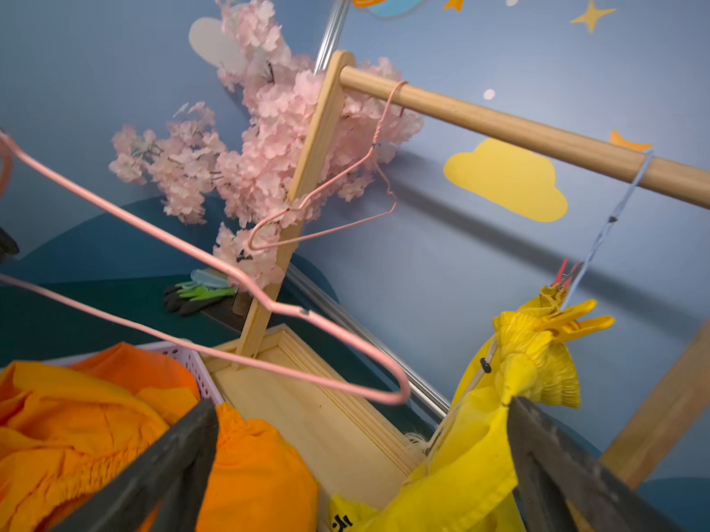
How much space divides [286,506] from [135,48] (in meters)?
0.774

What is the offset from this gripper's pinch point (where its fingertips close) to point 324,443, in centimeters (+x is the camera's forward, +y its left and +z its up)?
(46.2, 5.7, -25.4)

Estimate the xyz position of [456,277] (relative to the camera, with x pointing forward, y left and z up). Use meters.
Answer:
(0.671, -0.231, -0.021)

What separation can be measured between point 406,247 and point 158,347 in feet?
1.776

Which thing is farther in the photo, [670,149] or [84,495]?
[670,149]

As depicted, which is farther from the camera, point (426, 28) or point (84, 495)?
point (426, 28)

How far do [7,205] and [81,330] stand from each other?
0.262m

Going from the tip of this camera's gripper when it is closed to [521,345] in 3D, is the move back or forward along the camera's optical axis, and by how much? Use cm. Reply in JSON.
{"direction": "forward", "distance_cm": 17.2}

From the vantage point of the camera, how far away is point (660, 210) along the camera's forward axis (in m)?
0.464

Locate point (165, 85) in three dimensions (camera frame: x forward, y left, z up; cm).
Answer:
(63.3, 41.3, 36.8)

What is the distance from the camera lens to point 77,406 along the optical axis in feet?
1.036

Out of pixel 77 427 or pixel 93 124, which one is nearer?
pixel 77 427

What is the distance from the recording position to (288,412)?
584mm

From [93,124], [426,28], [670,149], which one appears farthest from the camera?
[426,28]

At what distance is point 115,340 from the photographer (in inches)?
22.53

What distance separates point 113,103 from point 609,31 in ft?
3.075

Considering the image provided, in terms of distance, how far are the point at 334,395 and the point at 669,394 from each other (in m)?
0.516

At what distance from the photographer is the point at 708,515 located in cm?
45.6

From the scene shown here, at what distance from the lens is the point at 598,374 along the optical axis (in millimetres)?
527

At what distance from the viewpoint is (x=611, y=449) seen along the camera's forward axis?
337mm

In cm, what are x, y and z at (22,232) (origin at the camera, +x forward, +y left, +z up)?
(59.4, 66.0, 6.2)

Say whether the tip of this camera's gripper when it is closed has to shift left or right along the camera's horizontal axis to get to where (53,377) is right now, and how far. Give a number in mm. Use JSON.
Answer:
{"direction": "left", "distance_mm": 309}

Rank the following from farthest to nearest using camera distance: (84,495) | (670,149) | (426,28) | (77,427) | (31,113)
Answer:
1. (426,28)
2. (31,113)
3. (670,149)
4. (77,427)
5. (84,495)

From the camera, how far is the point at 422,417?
70.4 cm

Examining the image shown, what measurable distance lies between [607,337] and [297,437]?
56.5cm

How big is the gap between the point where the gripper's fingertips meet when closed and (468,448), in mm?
183

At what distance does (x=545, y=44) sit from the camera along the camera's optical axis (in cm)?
54.8
